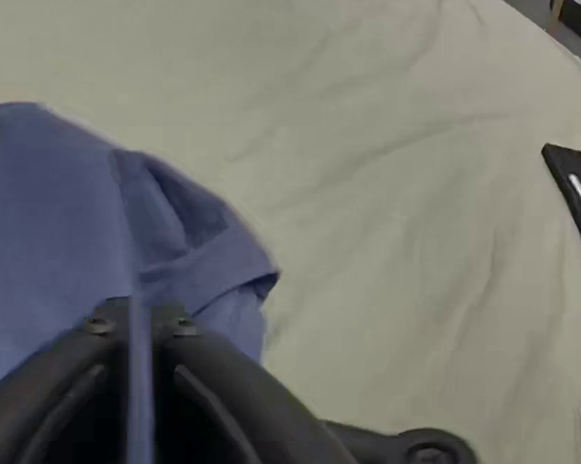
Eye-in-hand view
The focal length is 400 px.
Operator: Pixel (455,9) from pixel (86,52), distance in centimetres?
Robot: 55.5
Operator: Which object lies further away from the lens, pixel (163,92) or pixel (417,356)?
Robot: pixel (163,92)
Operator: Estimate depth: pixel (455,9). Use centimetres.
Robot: 55.3
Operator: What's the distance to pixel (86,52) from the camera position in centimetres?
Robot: 30.3
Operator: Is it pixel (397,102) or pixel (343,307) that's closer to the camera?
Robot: pixel (343,307)
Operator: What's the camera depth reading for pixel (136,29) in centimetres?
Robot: 34.1
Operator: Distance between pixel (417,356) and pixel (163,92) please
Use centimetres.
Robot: 25.8
